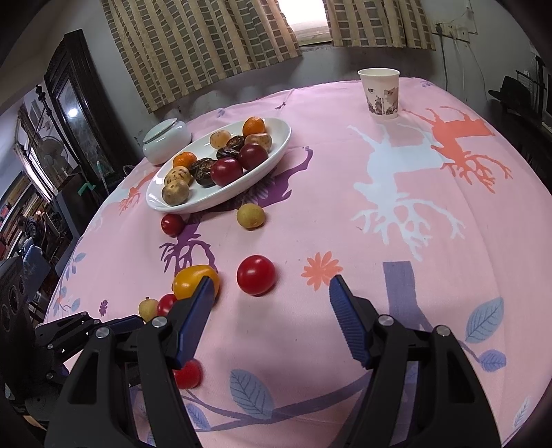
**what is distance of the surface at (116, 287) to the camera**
9.0 inches

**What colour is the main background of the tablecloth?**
Pink

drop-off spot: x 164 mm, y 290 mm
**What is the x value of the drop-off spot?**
164 mm

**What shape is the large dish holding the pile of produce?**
Oval

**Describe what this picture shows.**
Black gripper fingers reach over a table with a patterned cloth, where small round produce lies loose near a filled dish and a cup stands at the far end.

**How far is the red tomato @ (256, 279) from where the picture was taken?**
6.1 inches

